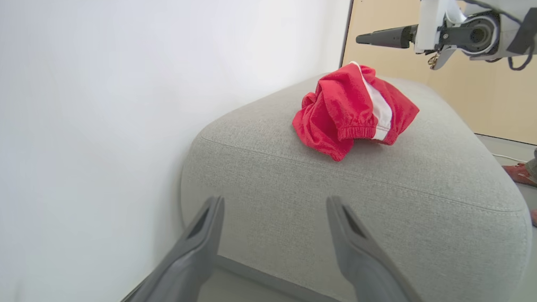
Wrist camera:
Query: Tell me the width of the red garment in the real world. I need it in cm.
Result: 12.1
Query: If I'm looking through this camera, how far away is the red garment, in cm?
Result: 33.6
